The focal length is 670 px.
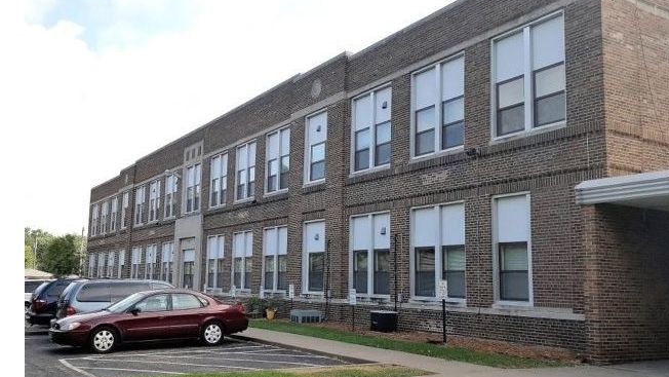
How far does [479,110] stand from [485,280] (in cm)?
433

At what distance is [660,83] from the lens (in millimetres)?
15165

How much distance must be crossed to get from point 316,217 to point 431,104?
697 cm

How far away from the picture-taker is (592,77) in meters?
14.2

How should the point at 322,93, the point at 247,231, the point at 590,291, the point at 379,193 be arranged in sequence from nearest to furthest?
the point at 590,291 < the point at 379,193 < the point at 322,93 < the point at 247,231

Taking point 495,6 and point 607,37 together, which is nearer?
point 607,37

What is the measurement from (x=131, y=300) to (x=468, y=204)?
8481 mm

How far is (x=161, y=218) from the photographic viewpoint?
1605 inches

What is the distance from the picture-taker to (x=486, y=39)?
1718 cm

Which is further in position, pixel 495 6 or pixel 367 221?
pixel 367 221

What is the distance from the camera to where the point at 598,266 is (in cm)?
1351

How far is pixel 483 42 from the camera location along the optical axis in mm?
17294

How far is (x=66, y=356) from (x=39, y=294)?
7616mm

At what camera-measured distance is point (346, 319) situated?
2184 centimetres

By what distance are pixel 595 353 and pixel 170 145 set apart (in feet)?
104

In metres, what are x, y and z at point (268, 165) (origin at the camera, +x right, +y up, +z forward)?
(-2.80, 0.96, 28.69)

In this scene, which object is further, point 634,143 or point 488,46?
point 488,46

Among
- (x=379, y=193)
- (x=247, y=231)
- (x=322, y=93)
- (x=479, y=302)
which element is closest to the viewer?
(x=479, y=302)

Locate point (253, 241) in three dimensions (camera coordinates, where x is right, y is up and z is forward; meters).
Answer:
(-3.43, -2.28, 28.84)

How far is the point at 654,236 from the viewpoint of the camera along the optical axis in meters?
14.4

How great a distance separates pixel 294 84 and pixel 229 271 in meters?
9.50

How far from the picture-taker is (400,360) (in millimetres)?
12847

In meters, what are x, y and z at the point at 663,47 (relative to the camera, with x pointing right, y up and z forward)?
(7.60, 3.25, 15.46)
